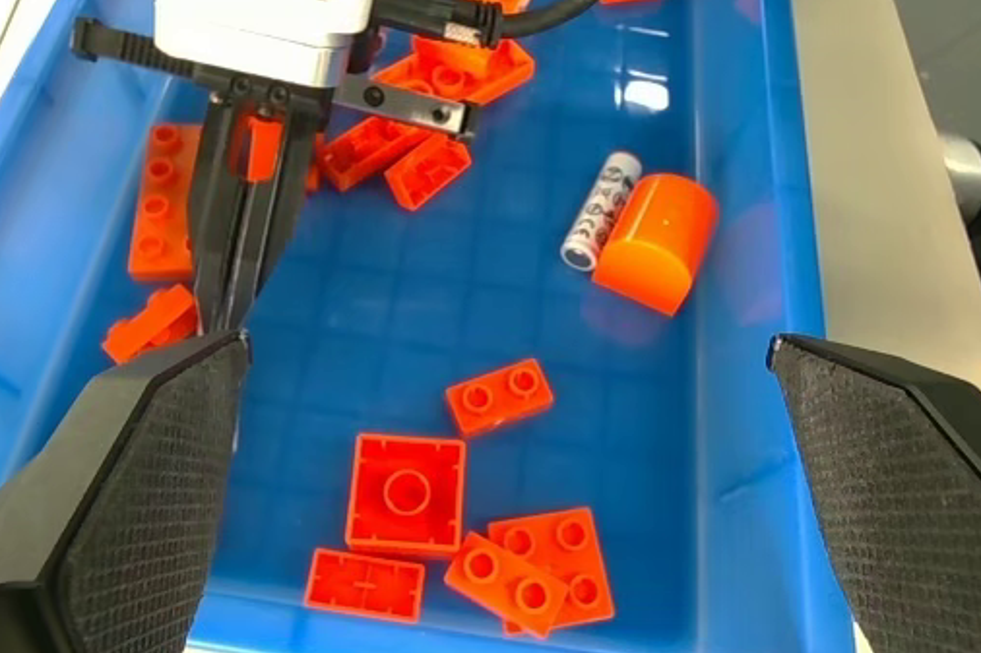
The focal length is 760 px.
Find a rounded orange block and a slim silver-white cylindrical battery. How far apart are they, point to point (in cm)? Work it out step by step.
Rounded orange block: pixel (662, 233), depth ≈ 23.2 cm
Slim silver-white cylindrical battery: pixel (623, 169), depth ≈ 26.6 cm
Difference in the image plane ≈ 2.6 cm
Depth difference = 26.6 - 23.2 = 3.4 cm
Straight-line distance = √(difference in the image plane² + depth difference²) = √(2.6² + 3.4²) = 4.3 cm
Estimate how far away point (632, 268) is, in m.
0.242
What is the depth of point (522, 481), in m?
0.229
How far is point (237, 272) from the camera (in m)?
0.215
